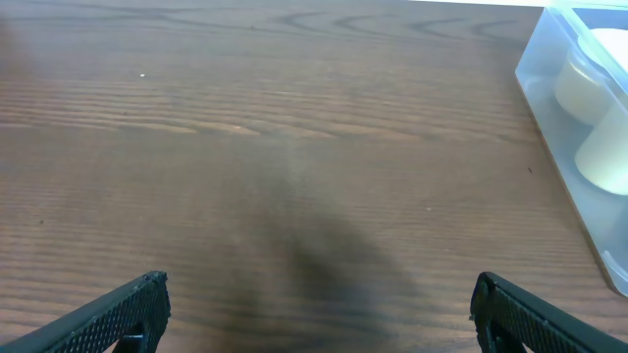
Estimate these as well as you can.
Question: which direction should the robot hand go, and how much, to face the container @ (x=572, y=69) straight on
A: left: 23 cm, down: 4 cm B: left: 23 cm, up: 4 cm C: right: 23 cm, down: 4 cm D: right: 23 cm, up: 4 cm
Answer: D: right: 23 cm, up: 4 cm

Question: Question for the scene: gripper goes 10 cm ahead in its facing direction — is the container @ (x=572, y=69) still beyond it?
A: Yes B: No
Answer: A: Yes

